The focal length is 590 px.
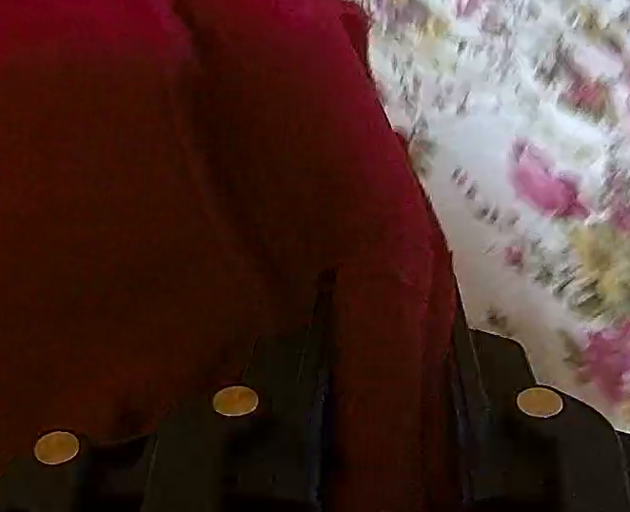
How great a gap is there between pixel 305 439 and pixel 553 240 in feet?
0.94

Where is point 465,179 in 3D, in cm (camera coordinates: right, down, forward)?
(8.4, -4.2, 31.8)

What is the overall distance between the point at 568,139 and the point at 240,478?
0.38 m

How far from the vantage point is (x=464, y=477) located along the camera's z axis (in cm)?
7.1

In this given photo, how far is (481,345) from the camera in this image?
91 mm

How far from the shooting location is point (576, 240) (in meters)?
0.33

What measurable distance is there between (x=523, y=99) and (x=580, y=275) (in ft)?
0.47

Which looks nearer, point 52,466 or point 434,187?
point 52,466

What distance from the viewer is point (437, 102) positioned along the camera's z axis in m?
0.34

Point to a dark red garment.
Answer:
(7,198)

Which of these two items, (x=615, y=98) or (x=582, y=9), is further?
(x=582, y=9)

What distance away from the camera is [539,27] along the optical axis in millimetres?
464

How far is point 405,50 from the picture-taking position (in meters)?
0.36

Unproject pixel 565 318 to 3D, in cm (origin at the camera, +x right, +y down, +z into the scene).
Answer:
(13.2, 3.7, 29.4)

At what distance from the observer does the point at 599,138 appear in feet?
1.31

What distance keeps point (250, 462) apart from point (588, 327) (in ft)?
0.90

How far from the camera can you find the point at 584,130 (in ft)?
1.31

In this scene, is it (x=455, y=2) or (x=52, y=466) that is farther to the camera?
(x=455, y=2)

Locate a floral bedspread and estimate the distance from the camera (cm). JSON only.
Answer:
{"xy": [579, 103], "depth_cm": 41.8}
